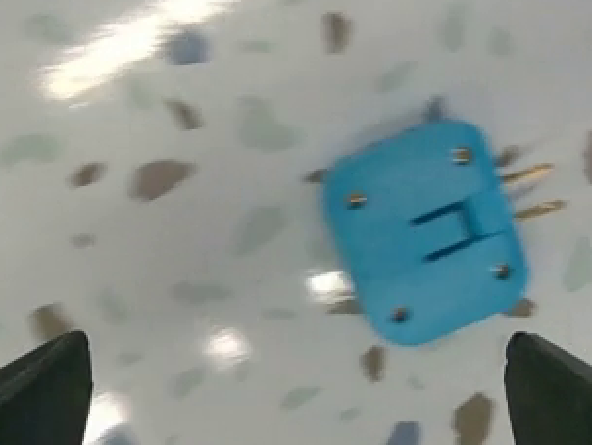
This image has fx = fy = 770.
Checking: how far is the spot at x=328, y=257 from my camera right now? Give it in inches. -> 10.0
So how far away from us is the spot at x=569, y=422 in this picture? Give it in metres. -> 0.113
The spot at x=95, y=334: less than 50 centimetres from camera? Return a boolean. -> True
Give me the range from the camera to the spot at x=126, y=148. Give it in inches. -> 9.6
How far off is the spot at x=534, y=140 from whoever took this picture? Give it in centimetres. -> 25.3
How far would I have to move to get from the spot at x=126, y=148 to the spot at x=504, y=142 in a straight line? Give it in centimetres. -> 12.1
